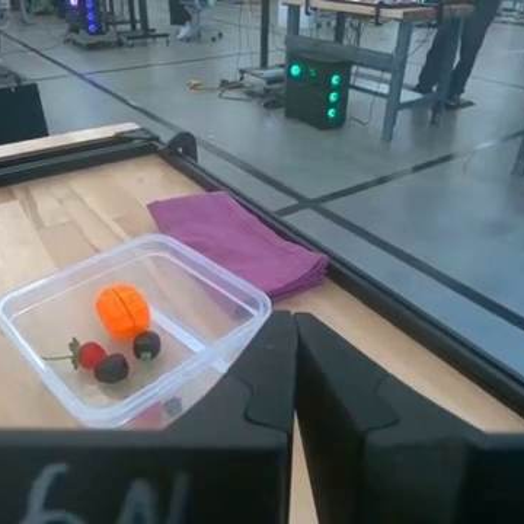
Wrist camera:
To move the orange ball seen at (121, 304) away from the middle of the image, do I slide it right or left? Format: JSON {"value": "left"}
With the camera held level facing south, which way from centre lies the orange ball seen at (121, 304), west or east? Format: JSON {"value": "east"}
